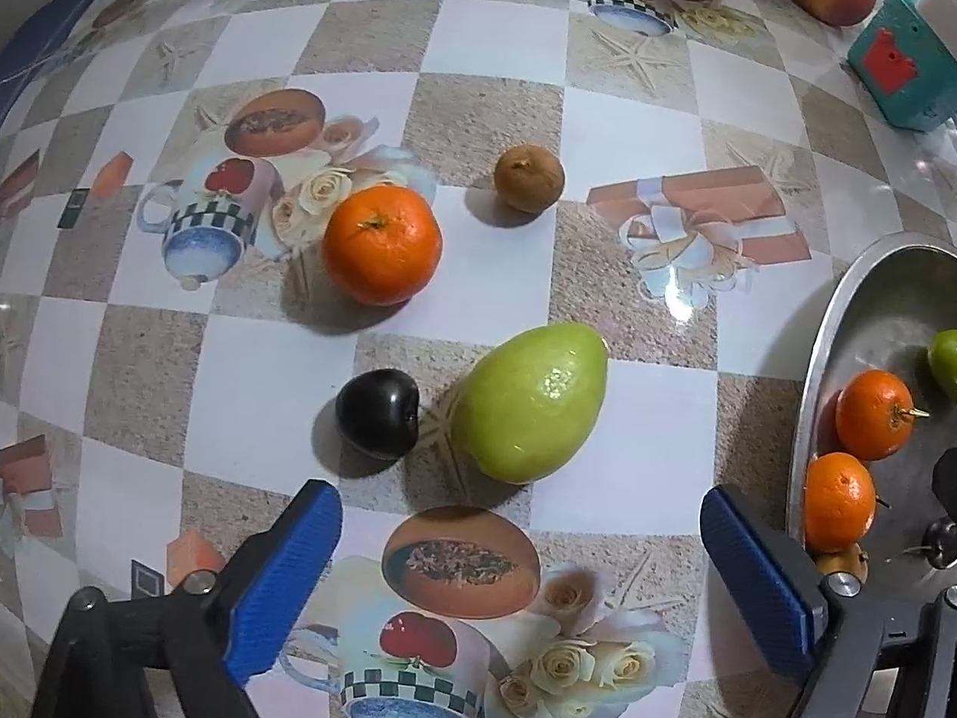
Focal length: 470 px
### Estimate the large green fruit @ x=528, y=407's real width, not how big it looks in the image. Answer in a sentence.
I'd put it at 0.037 m.

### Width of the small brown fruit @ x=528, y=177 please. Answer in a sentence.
I'd say 0.025 m.

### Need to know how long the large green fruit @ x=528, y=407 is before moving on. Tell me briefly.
Around 0.052 m long.

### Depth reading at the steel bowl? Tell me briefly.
Around 0.168 m.

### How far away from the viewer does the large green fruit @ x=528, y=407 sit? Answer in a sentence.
That's 0.124 m.

